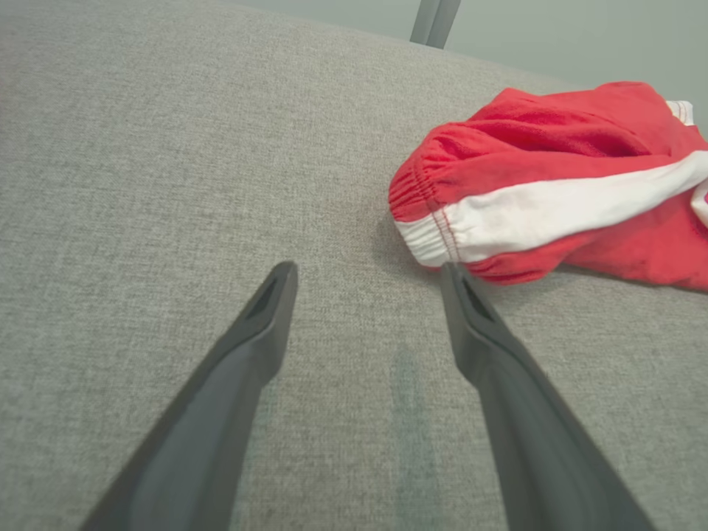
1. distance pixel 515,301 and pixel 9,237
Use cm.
Around 19 centimetres, point to point.
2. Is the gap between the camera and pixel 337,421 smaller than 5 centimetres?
no
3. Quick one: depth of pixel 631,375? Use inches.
I'd say 6 inches.
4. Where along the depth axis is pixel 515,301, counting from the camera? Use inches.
Its depth is about 6 inches.
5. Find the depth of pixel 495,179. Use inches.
I'd estimate 5 inches.
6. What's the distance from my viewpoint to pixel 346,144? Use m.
The depth is 0.19 metres.
